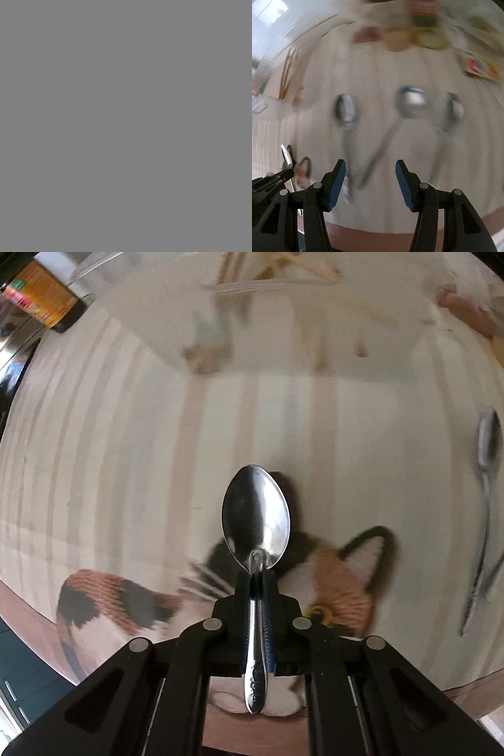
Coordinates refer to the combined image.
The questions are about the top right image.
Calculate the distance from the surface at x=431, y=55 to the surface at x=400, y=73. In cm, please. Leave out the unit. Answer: 6
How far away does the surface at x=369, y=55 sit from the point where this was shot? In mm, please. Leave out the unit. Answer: 158
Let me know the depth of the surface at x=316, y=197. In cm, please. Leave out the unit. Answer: 6
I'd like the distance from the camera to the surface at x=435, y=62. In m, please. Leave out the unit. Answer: 0.13
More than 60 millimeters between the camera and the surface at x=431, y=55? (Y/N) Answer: Y
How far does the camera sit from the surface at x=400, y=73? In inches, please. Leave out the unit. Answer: 6
